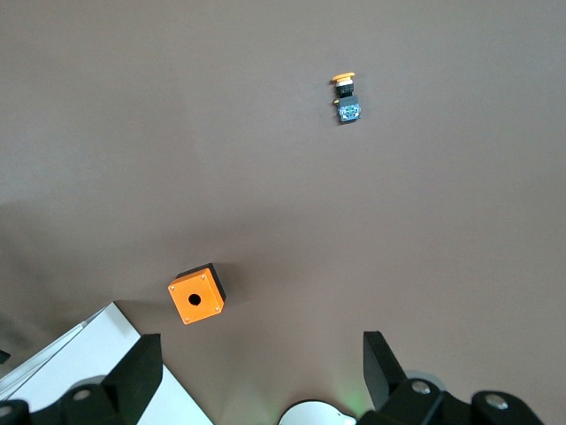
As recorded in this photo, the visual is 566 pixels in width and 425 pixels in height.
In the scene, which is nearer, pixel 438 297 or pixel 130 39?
pixel 130 39

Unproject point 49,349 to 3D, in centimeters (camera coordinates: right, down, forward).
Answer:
(-40.5, 23.3, 58.4)

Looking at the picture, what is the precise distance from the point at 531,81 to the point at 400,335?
0.52m

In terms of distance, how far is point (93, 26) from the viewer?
57.5 cm

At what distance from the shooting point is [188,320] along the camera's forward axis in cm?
60.9

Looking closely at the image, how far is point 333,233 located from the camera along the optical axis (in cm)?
64.5

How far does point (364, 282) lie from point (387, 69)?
39.2 centimetres

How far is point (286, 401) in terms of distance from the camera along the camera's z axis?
710 mm

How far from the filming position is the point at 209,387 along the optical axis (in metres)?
0.70

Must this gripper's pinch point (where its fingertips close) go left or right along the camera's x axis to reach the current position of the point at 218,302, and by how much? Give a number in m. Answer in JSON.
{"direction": "left", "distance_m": 0.107}

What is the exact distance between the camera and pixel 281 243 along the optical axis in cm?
64.8

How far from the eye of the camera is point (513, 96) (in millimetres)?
601

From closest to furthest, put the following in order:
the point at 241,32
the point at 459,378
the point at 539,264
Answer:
the point at 241,32 → the point at 539,264 → the point at 459,378

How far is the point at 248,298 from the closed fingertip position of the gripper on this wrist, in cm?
51.8

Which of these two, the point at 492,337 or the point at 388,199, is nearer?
the point at 388,199

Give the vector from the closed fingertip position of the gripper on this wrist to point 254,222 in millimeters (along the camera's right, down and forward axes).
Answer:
(-47, -43, 476)

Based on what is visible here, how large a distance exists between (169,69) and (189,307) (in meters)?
0.42

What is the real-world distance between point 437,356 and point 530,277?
0.24m

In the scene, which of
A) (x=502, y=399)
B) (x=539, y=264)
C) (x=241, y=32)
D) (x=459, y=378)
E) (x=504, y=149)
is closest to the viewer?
(x=502, y=399)

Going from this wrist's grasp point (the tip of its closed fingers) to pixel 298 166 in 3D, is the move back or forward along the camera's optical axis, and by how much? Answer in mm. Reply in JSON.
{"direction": "forward", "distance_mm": 458}

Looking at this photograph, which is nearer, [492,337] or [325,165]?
[325,165]

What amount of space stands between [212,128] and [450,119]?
1.393 ft

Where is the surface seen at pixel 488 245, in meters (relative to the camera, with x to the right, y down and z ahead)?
(0.390, 0.061, 0.651)

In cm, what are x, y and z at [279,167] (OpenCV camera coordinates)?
(-1.1, -8.3, 62.2)

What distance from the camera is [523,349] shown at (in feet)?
2.27

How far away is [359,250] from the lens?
651 millimetres

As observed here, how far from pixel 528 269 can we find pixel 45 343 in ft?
3.17
